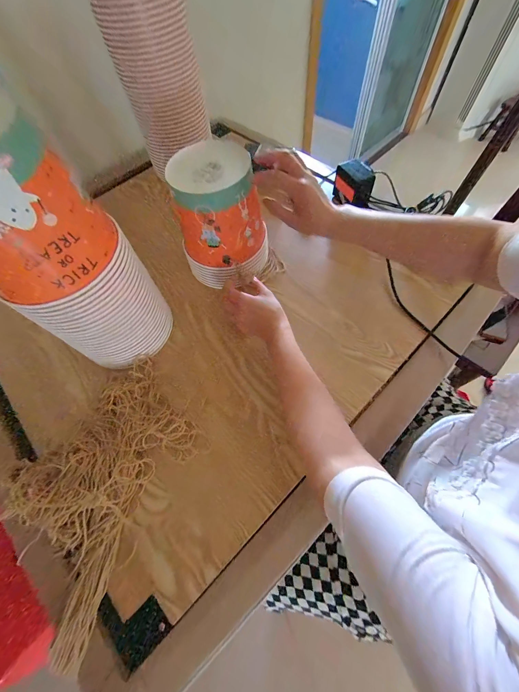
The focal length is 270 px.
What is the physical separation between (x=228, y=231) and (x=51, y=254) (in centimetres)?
24.8

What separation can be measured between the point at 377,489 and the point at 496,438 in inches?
5.67

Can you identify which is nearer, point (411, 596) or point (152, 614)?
point (411, 596)

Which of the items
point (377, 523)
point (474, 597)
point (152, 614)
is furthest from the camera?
point (152, 614)

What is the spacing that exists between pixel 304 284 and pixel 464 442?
36.7 centimetres

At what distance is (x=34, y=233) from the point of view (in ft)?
0.830

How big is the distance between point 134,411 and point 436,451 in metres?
0.446

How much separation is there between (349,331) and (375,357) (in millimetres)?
65

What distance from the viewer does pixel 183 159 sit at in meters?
0.417

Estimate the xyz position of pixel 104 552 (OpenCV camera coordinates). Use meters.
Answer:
(-0.199, 0.265, 0.347)

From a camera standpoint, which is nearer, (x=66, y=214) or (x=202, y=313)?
(x=66, y=214)

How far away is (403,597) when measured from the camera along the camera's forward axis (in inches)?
7.32

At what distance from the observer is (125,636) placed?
316 mm

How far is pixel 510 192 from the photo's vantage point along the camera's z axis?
1.755 metres

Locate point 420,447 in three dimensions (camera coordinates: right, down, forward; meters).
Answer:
(0.243, 0.154, 0.407)

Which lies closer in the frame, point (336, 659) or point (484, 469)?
point (484, 469)

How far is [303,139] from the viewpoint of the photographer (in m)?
1.450

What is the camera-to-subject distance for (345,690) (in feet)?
1.430

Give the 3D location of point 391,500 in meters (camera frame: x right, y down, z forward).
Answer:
(0.117, 0.136, 0.237)

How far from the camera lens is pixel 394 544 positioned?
8.26 inches

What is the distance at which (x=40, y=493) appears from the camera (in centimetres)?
36.2

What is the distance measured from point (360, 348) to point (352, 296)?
0.107 metres

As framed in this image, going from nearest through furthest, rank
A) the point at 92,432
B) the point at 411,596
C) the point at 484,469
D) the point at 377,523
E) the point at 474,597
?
the point at 474,597 < the point at 411,596 < the point at 377,523 < the point at 484,469 < the point at 92,432
